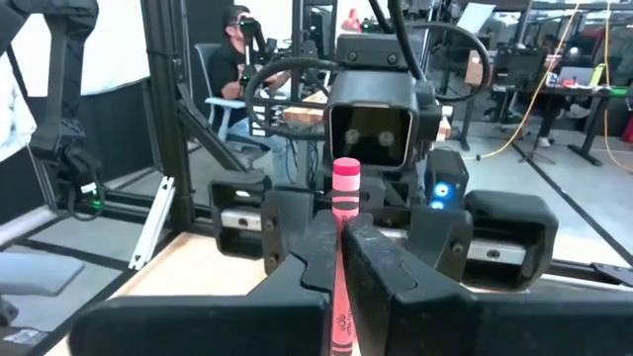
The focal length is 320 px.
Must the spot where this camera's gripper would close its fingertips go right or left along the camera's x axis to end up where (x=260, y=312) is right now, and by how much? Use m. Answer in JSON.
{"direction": "left", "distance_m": 0.016}

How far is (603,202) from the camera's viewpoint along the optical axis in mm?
2621

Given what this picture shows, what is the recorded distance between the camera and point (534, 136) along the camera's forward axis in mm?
3899

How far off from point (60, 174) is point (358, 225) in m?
0.718

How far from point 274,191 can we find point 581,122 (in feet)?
17.758

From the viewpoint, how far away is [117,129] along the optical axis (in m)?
2.438

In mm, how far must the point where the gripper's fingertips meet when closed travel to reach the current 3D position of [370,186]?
75

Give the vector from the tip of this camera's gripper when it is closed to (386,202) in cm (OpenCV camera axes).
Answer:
(3.1, -0.4, 7.3)

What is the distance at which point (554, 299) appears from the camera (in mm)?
37

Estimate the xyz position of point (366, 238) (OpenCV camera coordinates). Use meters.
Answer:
(0.014, 0.016, 0.085)

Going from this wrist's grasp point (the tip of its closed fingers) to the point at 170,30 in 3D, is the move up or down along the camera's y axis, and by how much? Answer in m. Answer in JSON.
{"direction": "up", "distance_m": 0.223}

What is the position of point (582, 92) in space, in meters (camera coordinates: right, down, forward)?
(2.808, -0.878, 3.324)

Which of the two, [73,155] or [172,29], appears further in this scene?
[73,155]

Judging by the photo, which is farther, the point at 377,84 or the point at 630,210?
the point at 630,210

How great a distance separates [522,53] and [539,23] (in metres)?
1.221

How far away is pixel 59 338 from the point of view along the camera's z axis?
0.368 metres

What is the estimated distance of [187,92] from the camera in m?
0.495

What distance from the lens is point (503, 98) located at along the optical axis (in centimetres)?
389.0

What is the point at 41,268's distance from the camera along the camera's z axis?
471 mm

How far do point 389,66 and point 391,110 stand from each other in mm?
65

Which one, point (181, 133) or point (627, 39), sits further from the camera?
point (627, 39)

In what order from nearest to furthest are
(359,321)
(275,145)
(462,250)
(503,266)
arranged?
(359,321), (462,250), (503,266), (275,145)

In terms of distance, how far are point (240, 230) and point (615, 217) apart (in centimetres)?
320.2

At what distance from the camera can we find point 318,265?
0.228 feet

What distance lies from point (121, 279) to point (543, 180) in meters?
3.533

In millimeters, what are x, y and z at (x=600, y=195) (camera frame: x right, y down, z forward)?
(2477, 162, 2741)

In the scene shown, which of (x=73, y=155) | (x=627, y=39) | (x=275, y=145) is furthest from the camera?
(x=627, y=39)
